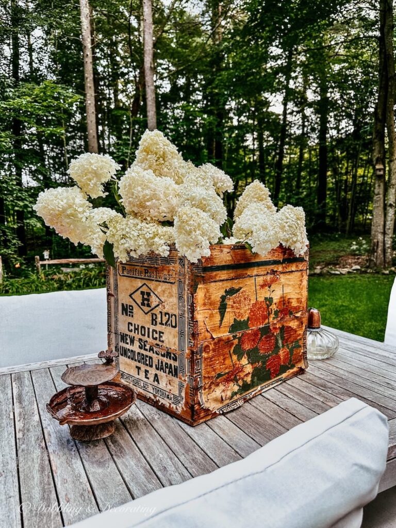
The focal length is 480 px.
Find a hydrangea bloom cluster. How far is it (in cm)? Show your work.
Pixel: (167, 206)
Opposite edges: (40, 194), (304, 221)
Size in pixels = sqrt((304 - 40)^2 + (221 - 194)^2) = 265 px
Real size: about 65.7 cm
Distance from the camera = focal length * real size / size in pixels = 480 * 65.7 / 265 = 119.0 cm
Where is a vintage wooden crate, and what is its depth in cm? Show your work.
Pixel: (208, 327)
Opposite edges: (109, 345), (305, 310)
Size in pixels = sqrt((305 - 109)^2 + (345 - 310)^2) = 199 px
Real size: about 51.2 cm
Distance from the camera = focal length * real size / size in pixels = 480 * 51.2 / 199 = 123.5 cm
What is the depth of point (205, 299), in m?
1.158
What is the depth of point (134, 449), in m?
1.057
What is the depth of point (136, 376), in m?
1.309
